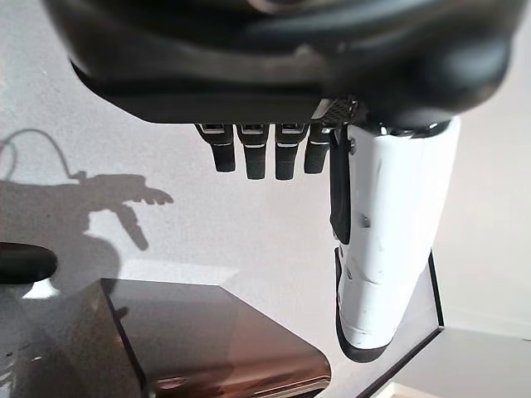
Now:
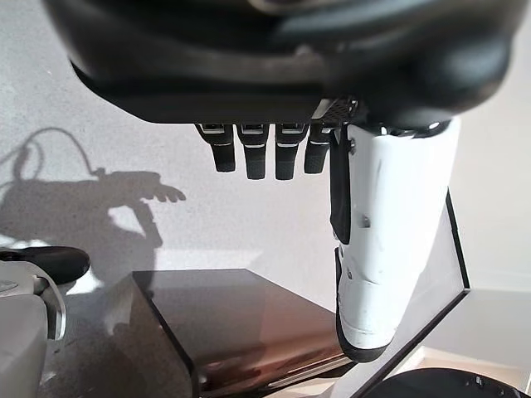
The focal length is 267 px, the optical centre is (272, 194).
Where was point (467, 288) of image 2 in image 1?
[441, 325]
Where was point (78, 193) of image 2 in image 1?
[56, 193]
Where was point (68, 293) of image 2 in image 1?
[28, 294]
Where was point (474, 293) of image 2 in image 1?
[449, 331]
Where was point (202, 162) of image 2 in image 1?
[188, 174]
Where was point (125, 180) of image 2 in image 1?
[107, 184]
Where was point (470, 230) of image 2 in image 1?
[447, 267]
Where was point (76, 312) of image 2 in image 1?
[36, 315]
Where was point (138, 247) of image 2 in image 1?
[111, 253]
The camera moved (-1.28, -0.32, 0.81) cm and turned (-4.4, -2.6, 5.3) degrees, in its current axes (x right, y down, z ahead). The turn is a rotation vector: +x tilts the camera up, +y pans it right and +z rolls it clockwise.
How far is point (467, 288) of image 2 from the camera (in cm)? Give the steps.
In image 1: (441, 325)
Lens distortion: small
With the camera's turn undone = (441, 325) rotated by (4.4, 2.6, -5.3) degrees = (463, 288)
Shift in x = 463 - 467 = -4 px, too small to triangulate
Depth by eye ≈ 159.4 cm
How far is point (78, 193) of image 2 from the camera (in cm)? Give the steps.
In image 1: (56, 193)
Lens distortion: small
With the camera's turn undone = (56, 193) rotated by (4.4, 2.6, -5.3) degrees = (75, 192)
Shift in x = 75 - 78 = -3 px, too small to triangulate
Depth by eye ≈ 51.3 cm
